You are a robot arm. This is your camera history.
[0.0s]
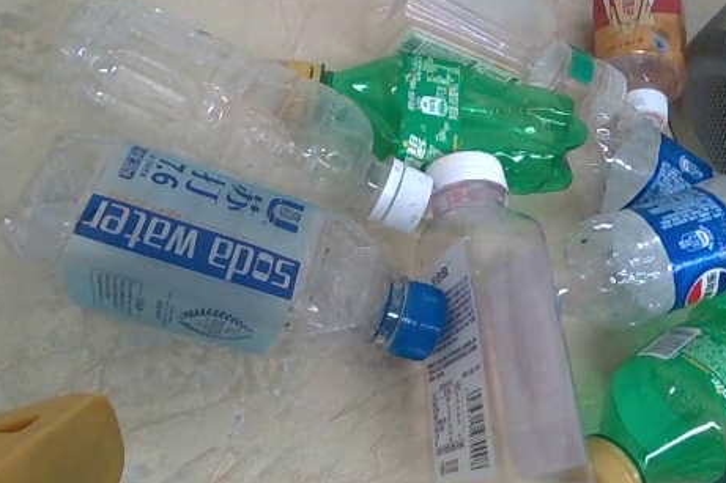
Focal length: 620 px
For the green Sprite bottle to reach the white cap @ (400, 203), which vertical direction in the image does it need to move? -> Down.
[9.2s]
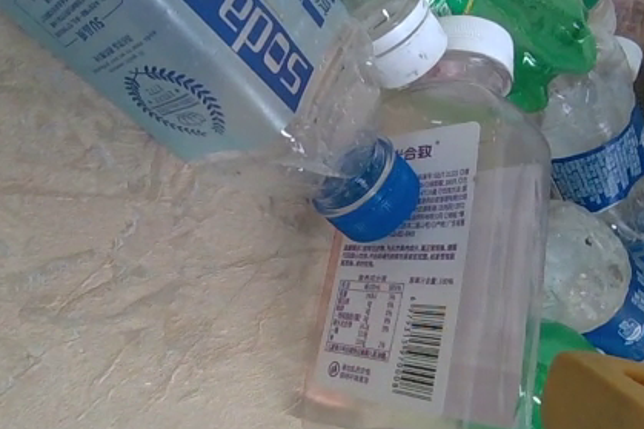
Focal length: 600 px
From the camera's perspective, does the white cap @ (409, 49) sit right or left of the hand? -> Right.
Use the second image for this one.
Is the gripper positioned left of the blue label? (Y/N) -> Y.
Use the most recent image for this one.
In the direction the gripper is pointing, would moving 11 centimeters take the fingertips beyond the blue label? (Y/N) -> N.
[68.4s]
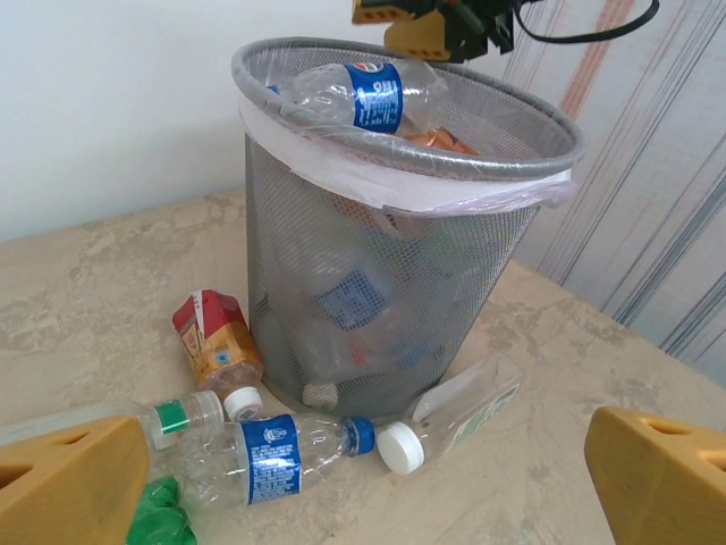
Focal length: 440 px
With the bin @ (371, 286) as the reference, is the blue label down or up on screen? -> Down.
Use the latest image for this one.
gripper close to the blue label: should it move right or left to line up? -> Left.
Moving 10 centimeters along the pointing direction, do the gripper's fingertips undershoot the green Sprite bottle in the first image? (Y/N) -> Y.
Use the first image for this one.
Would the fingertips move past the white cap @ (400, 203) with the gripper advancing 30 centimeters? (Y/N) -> Y.
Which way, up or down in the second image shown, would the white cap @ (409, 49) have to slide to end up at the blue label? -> Down.
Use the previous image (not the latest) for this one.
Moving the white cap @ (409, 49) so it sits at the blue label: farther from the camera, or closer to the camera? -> Farther.
